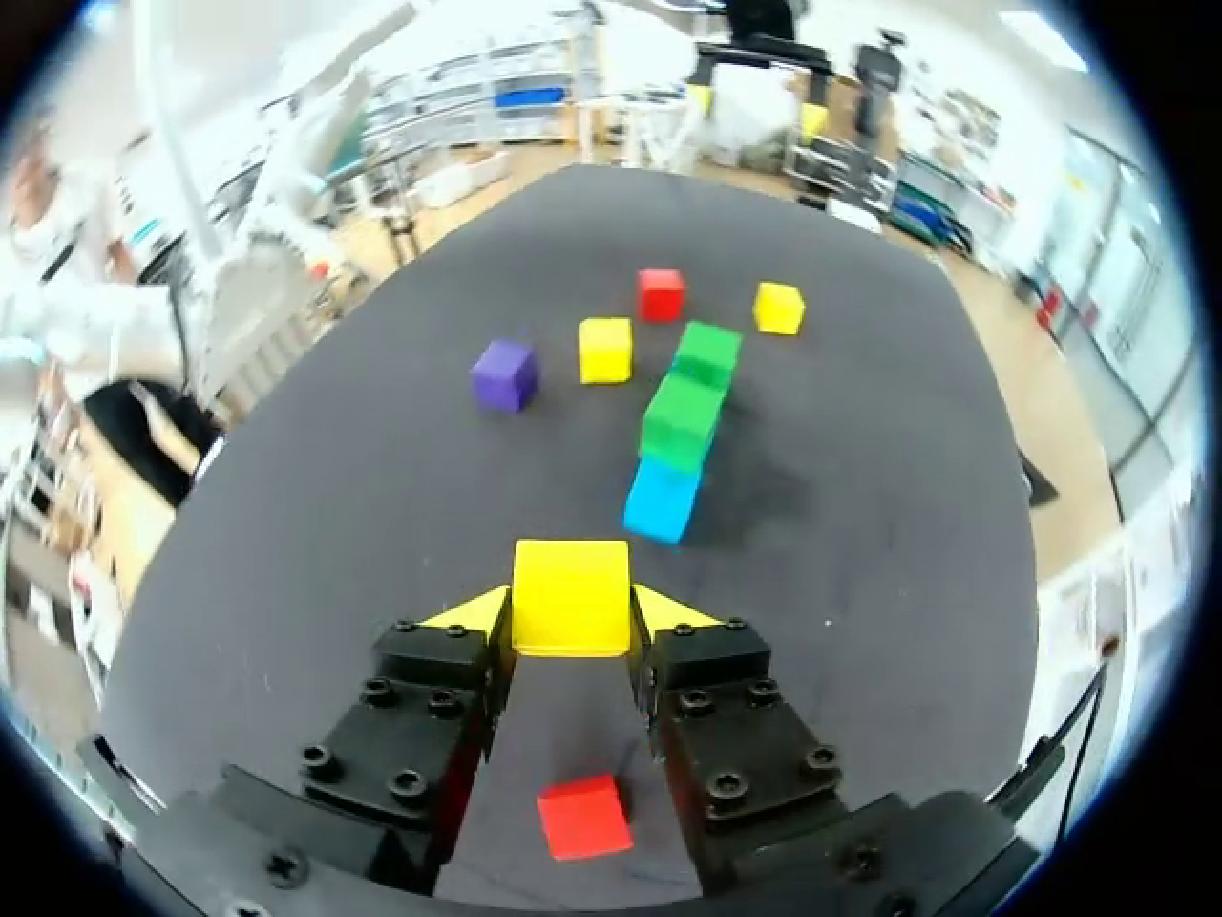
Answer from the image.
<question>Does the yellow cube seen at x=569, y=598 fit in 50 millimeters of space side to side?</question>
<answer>yes</answer>
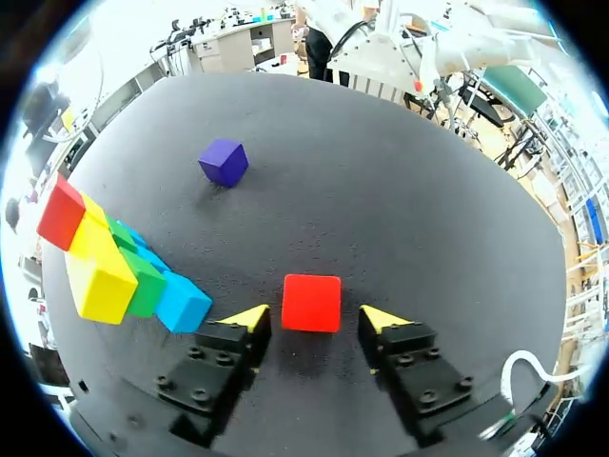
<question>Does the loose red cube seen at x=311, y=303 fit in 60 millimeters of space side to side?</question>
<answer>yes</answer>
